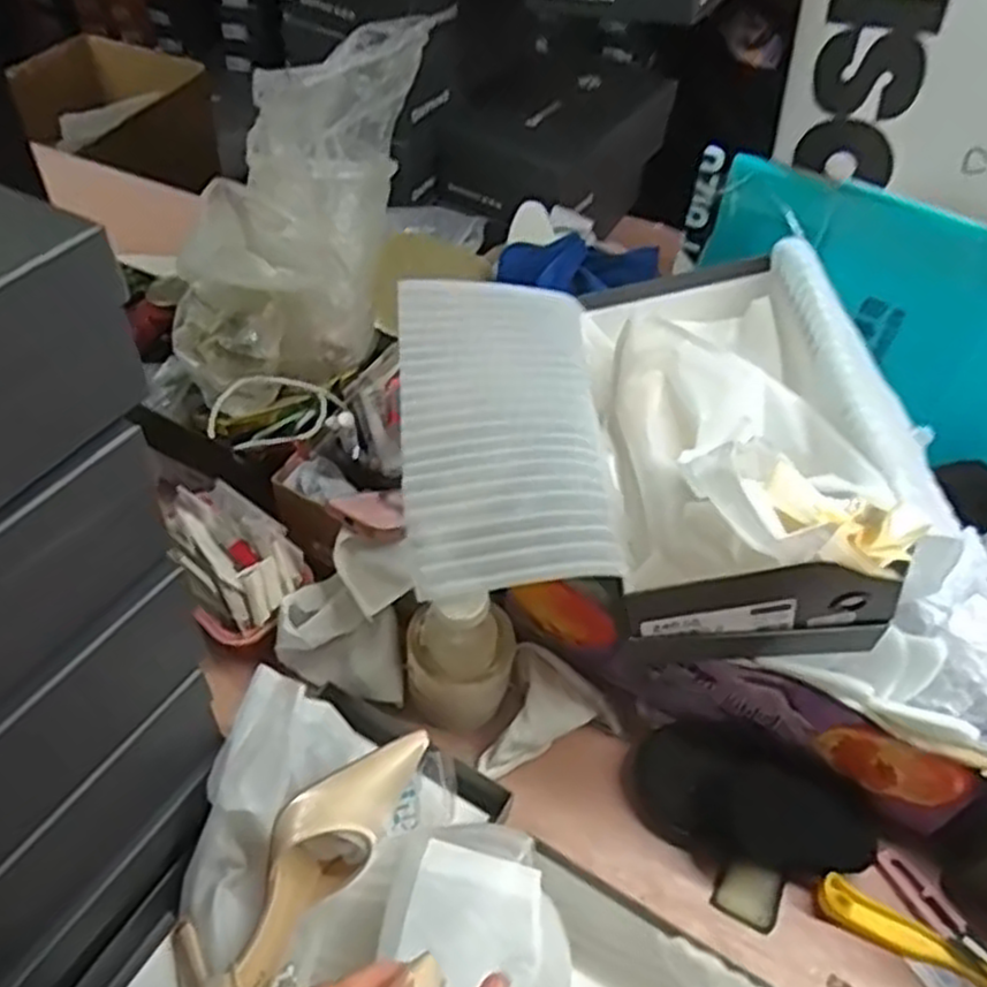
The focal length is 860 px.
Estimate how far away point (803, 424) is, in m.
0.568
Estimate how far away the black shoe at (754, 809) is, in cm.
66.7
